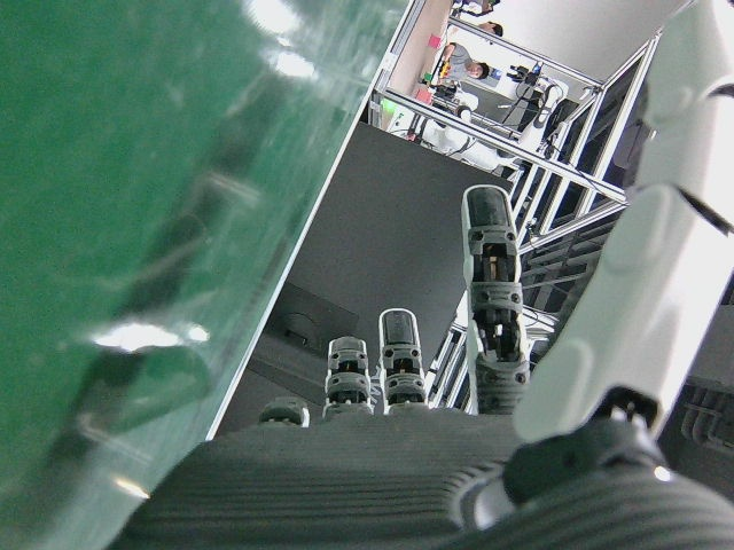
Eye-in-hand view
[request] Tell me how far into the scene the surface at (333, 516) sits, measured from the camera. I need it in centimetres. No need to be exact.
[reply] 7 centimetres.
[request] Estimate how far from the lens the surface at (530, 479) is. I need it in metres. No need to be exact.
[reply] 0.07 metres.
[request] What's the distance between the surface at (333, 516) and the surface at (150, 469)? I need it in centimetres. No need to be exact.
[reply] 11 centimetres.
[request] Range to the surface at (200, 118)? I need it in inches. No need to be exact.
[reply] 3 inches.
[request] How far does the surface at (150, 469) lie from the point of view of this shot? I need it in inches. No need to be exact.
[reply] 6 inches.
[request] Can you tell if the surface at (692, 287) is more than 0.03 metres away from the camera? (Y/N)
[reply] Y.
